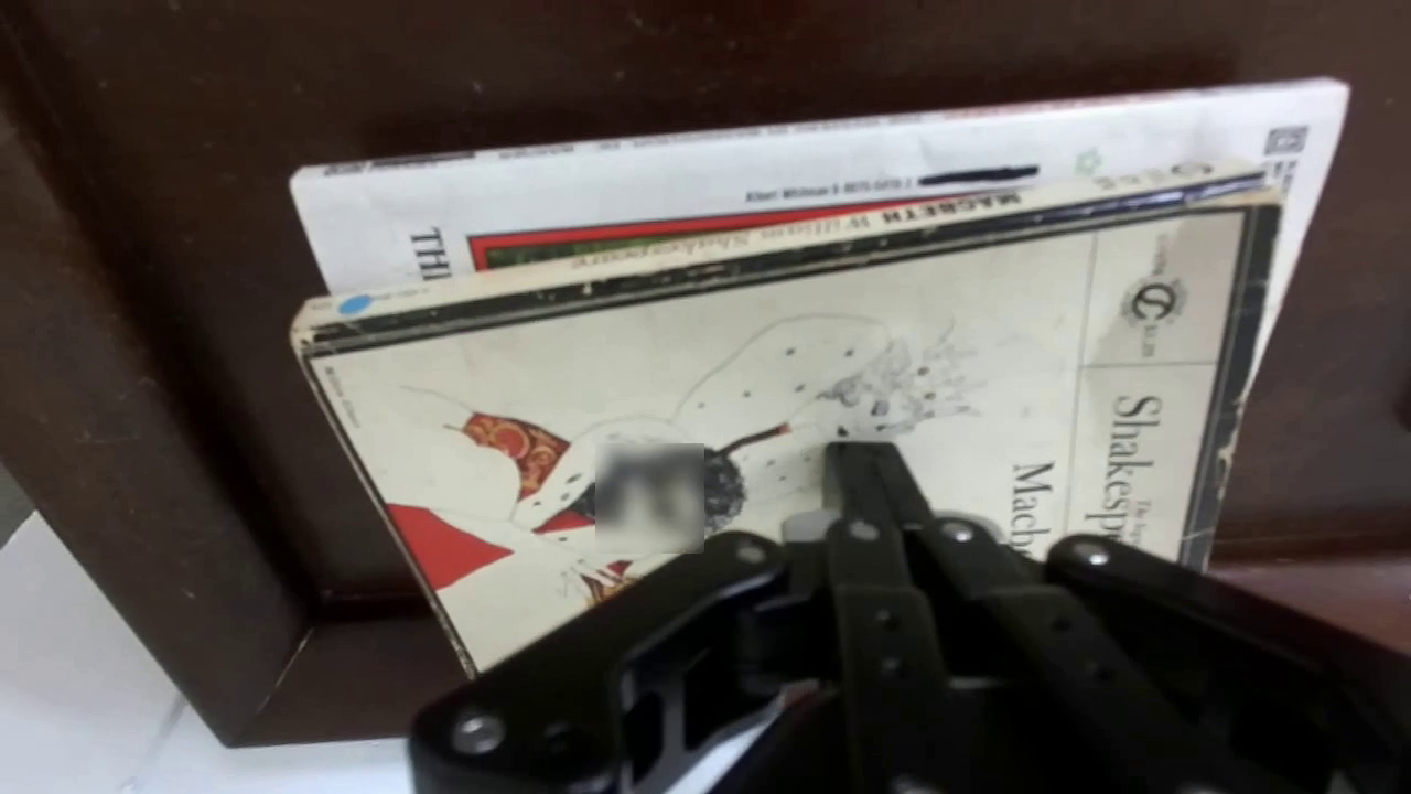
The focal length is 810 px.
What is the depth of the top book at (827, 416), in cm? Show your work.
Real size ≈ 17.7 cm
Edge pixels: (366, 484), (1262, 353)
Apparent size = sqrt((1262 - 366)^2 + (484 - 353)^2) = 906 px
Distance from the camera = focal length * real size / apparent size = 810 * 17.7 / 906 = 15.8 cm
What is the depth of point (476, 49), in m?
0.158
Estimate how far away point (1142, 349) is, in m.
0.153
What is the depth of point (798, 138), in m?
0.149
